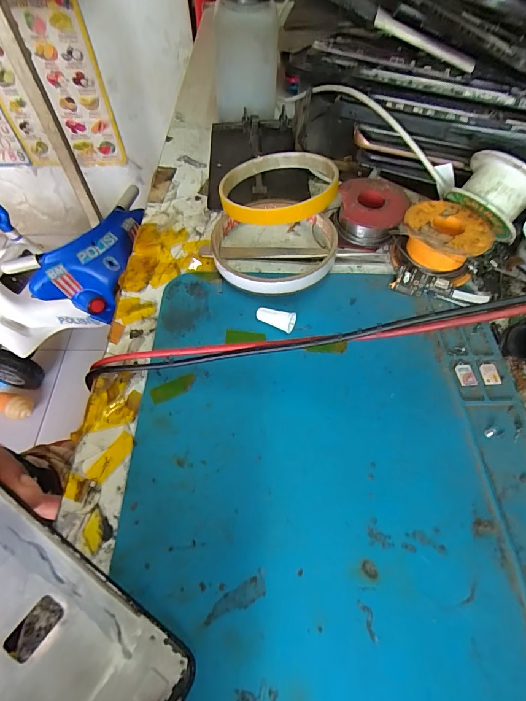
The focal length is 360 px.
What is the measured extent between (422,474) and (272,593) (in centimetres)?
8.5

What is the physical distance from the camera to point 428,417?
7.28 inches

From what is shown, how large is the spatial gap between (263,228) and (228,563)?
0.209 meters

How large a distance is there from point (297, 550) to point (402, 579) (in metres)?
0.044

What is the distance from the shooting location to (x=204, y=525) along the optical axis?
0.510 feet

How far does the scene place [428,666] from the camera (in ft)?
0.431

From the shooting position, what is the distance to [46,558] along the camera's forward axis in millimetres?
133

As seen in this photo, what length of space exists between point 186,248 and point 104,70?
1.343m

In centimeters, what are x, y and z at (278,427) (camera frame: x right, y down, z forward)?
(0.8, 3.8, 17.9)

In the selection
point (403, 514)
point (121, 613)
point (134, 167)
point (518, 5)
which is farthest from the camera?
point (134, 167)

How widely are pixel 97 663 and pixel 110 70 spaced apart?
1533mm

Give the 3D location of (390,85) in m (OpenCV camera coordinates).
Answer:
(0.088, -0.184, 0.249)

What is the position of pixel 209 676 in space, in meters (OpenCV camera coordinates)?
(-0.019, 0.117, 0.130)

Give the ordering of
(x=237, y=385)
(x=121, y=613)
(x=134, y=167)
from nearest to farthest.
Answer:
(x=121, y=613)
(x=237, y=385)
(x=134, y=167)

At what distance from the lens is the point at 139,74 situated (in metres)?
1.159

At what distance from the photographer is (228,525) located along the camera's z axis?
155 mm

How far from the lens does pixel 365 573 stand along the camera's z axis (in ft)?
0.485

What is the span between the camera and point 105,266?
33.19 inches

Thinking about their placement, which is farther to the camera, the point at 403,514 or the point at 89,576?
the point at 403,514

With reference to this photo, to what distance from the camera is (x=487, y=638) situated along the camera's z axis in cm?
13.6

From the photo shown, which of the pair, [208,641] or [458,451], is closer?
[208,641]

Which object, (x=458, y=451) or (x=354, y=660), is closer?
(x=354, y=660)
